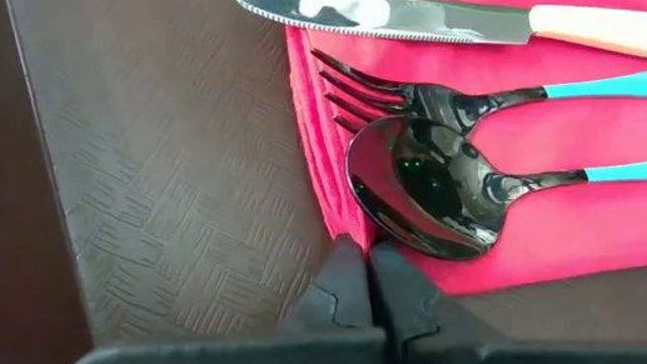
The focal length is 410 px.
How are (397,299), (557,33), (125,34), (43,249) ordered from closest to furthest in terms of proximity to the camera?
(397,299)
(43,249)
(125,34)
(557,33)

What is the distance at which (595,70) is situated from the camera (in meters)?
0.148

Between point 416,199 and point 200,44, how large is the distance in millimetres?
80

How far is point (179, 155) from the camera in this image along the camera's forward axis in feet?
0.368

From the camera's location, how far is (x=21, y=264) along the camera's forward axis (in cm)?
9.4

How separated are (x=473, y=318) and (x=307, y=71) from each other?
0.084 m

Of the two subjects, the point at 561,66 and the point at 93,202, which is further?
the point at 561,66

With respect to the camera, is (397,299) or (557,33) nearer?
(397,299)

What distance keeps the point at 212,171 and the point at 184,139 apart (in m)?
0.012

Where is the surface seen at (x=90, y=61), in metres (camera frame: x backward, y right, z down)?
(-0.116, -0.065, -0.034)

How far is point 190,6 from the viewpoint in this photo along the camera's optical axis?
0.423 ft

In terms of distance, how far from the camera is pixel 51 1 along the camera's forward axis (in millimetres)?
120

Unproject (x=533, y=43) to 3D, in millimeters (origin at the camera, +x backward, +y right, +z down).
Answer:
(-144, 76, -50)

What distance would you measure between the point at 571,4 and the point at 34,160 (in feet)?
0.613

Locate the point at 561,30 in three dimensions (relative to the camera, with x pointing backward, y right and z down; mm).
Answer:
(-143, 86, -55)

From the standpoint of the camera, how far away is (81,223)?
3.96 inches

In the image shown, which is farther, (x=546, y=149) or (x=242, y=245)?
(x=546, y=149)

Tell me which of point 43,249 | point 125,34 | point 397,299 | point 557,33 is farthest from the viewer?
point 557,33

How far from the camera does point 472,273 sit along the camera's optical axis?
0.112 metres

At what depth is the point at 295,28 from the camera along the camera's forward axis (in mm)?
124

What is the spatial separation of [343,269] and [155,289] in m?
0.048

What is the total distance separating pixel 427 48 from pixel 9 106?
0.120 m

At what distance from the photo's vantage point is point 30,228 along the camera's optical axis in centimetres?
9.7
